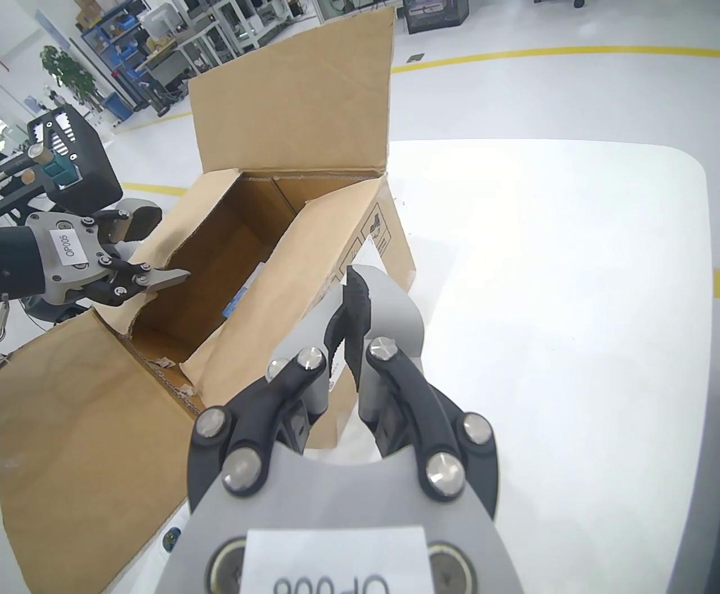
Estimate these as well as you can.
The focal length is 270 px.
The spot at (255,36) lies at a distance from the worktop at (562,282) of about 5.13 m.
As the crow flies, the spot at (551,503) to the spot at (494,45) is 2.44 m.
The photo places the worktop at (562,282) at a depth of 0.28 m.
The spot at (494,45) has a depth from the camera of 1.66 m.
